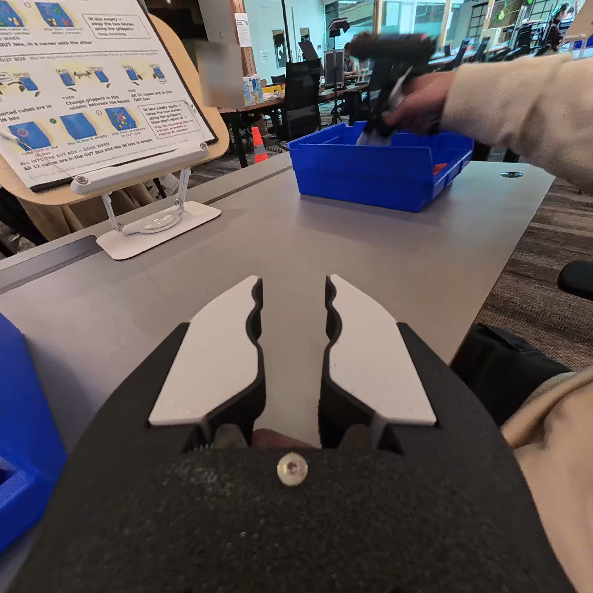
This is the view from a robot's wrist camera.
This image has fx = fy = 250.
please estimate depth for the spot at pixel (518, 582)
[cm] Leave out the unit.
3.7
How far is the spot at pixel (165, 370) from the spot at pixel (588, 166), in cm? Leave out the unit.
46.8
Could you tell me how far apart the spot at pixel (545, 218) and the spot at pixel (24, 493) really are, in cm? Leave out the unit.
245.0
Give the depth of the spot at pixel (24, 493) relative to the camera. [cm] Leave out the unit.
13.8
Need the farther of the spot at pixel (545, 218) and the spot at pixel (588, 166) from the camera.
spot at pixel (545, 218)
So how far away from us is the spot at pixel (165, 370) in this picture, in cm? Leave out the unit.
7.4
What's the depth to the spot at pixel (87, 382), in cm? Leave out the unit.
24.8
